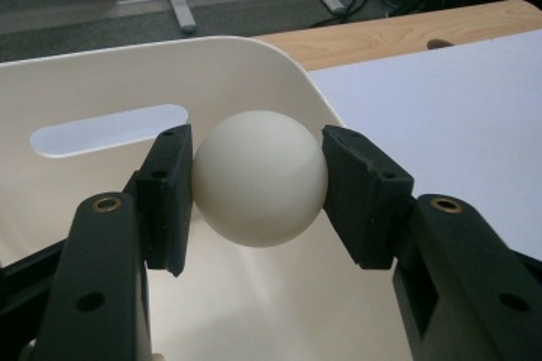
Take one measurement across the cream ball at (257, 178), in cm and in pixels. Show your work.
Real size ≈ 4.3 cm
Edge pixels: (193, 178), (327, 178)
Size in the image = 327 - 193 = 134 px
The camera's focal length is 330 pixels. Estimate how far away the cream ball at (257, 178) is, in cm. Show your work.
Distance from the camera = focal length × real size / size in the image = 330 × 4.3 / 134 = 10.6 cm
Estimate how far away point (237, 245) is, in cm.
25.2
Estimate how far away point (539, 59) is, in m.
0.439
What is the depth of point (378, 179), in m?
0.079
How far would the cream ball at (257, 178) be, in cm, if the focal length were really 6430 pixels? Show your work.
Distance from the camera = focal length × real size / size in the image = 6430 × 4.3 / 134 = 206.3 cm
